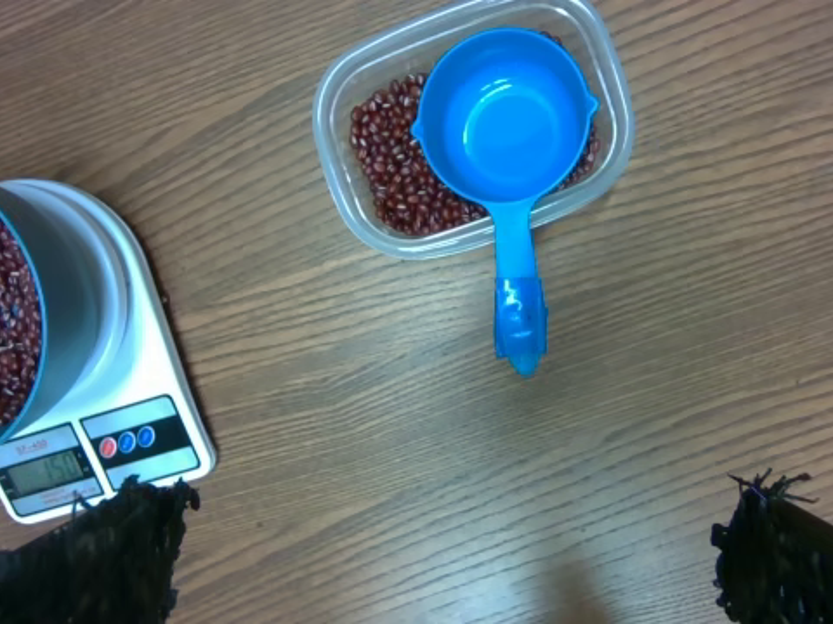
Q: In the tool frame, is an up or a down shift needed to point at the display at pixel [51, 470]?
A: down
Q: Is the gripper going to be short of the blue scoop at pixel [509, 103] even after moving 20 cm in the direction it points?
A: yes
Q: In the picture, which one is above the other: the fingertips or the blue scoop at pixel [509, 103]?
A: the blue scoop at pixel [509, 103]
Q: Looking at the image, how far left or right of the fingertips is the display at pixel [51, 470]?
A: 28.1 cm left
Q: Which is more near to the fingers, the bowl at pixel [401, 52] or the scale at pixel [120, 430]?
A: the bowl
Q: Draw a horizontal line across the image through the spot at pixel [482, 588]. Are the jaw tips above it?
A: yes
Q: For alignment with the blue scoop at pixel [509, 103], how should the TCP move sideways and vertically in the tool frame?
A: 2.6 cm right / 4.5 cm up
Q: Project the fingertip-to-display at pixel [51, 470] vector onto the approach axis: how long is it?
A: 22.6 cm
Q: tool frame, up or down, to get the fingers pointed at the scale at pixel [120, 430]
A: down
